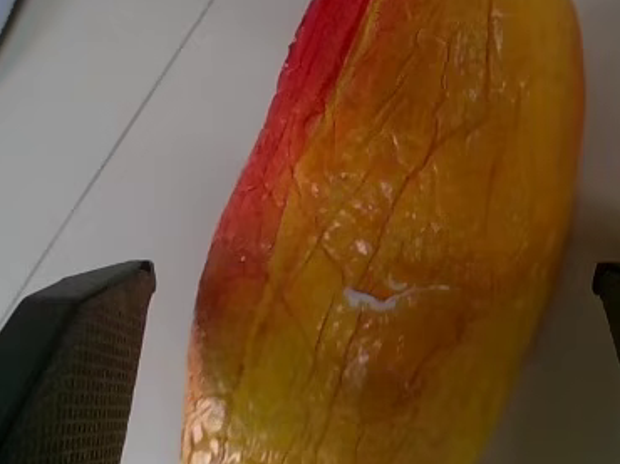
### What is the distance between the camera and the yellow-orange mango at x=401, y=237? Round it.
8 cm.

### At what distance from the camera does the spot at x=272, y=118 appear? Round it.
9 cm.

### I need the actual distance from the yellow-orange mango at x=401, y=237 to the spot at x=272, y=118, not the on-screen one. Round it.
3 cm.

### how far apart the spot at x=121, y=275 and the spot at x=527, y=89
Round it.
6 cm.

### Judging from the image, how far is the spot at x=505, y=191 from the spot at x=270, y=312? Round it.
3 cm.

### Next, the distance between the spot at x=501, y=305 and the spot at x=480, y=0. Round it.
4 cm.

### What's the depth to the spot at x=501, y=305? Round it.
8 cm.

